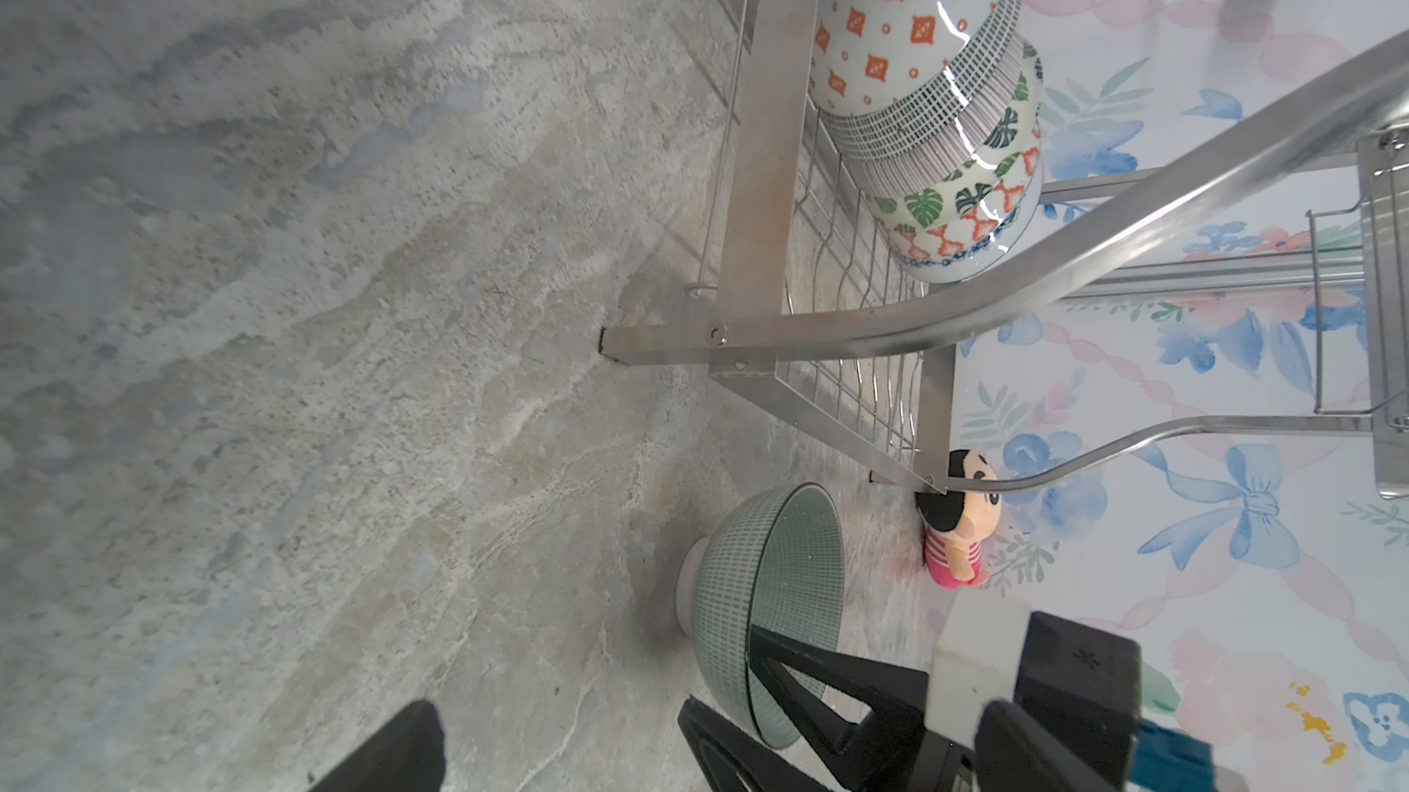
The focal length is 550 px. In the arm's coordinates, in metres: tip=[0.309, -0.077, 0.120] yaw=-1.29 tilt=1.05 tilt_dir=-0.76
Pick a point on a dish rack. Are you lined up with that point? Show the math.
Dish rack: pixel (830, 338)
Spot straight below the gripper: (377, 604)
Error right in the picture ≈ 0.084 m
Error up in the picture ≈ 0.071 m
Picture right, in the arm's axes = (cos(yaw), sin(yaw)) = (cos(-1.29), sin(-1.29)) = (0.277, -0.961)
Picture up, in the arm's axes = (-sin(yaw), cos(yaw)) = (0.961, 0.277)
Move = error right × picture right + error up × picture up = 0.084 × (0.277, -0.961) + 0.071 × (0.961, 0.277) = (0.091, -0.061) m
Goal = tip + move = (0.309, -0.077) + (0.091, -0.061) = (0.400, -0.138) m
Distance to move = √(0.091² + (-0.061)²) = 0.110 m
Lined up (within 0.02 m)? 0.110 ≥ 0.02, so no
